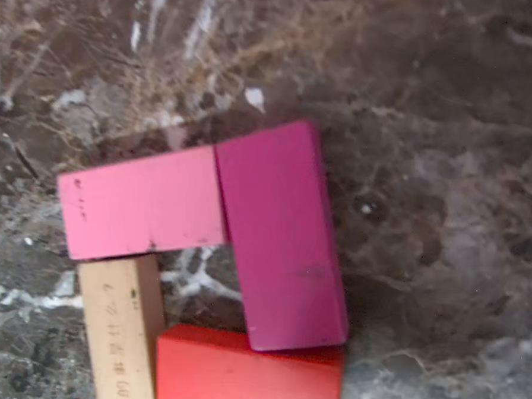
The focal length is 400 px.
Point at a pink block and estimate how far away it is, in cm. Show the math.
Pixel: (272, 181)
Endpoints: (233, 247), (332, 230)
Apparent size = sqrt((332 - 233)^2 + (247 - 230)^2) = 100 px
Real size: about 2.9 cm
Depth = focal length * real size / apparent size = 400 * 2.9 / 100 = 11.6 cm
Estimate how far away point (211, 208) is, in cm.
12.2
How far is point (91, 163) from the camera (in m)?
0.15
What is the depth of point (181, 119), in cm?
13.8
